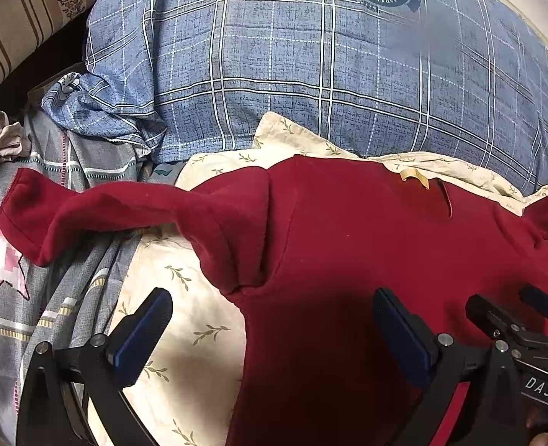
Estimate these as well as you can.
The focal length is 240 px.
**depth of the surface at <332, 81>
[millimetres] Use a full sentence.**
The z-distance from the camera to the surface at <332, 81> is 266 mm.

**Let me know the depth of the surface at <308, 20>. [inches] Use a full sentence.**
In camera coordinates, the surface at <308, 20> has a depth of 9.1 in.

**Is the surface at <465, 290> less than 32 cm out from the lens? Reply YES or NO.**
YES.

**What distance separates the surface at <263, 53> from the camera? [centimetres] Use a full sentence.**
The estimated depth of the surface at <263, 53> from the camera is 25.8 cm.

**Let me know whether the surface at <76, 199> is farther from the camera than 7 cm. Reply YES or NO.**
YES.

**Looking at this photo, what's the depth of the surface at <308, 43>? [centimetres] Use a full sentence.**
The distance from the camera to the surface at <308, 43> is 24.8 cm.

